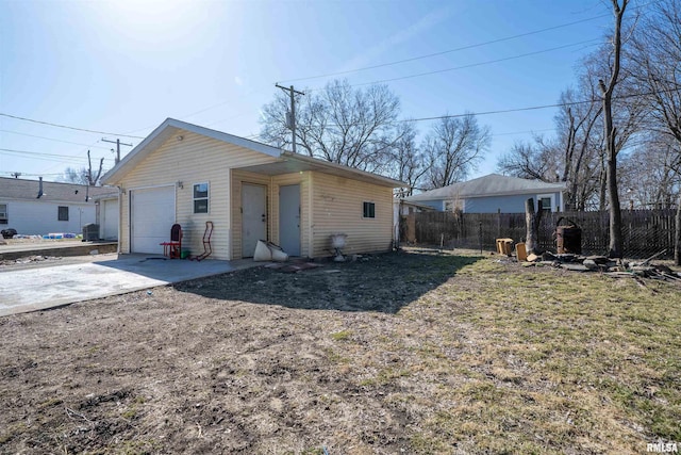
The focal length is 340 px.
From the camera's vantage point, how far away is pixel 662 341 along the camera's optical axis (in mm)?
3148

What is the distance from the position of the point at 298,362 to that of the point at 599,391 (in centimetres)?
214

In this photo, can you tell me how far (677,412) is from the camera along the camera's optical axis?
1985mm

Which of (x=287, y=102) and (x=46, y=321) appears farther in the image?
(x=287, y=102)

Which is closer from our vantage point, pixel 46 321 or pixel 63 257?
pixel 46 321

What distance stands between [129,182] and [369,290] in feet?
32.4

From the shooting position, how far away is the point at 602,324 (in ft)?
12.1

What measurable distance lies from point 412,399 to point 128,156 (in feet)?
37.1

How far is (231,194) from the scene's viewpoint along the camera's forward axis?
8945 mm

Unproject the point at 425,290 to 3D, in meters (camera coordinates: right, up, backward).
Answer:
(1.42, -1.06, -5.71)

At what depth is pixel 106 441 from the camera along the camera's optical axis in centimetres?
179

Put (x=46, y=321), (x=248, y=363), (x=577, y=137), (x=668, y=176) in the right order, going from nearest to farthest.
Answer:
(x=248, y=363)
(x=46, y=321)
(x=668, y=176)
(x=577, y=137)

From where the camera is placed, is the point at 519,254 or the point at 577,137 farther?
the point at 577,137

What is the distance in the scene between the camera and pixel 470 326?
371 centimetres

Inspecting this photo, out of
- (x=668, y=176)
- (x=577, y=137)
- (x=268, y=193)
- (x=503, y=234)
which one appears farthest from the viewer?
(x=577, y=137)

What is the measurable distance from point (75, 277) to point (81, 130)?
2157cm

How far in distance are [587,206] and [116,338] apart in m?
31.1

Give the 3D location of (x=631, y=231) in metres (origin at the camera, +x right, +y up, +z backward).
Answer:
(8.80, -0.13, -10.26)

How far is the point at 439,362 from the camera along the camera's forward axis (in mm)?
2750

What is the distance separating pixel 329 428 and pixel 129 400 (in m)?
1.37

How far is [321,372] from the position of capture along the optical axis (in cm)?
262

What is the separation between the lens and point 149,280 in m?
6.39

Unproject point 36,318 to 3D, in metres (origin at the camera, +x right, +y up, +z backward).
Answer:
(-3.75, -1.12, -4.18)
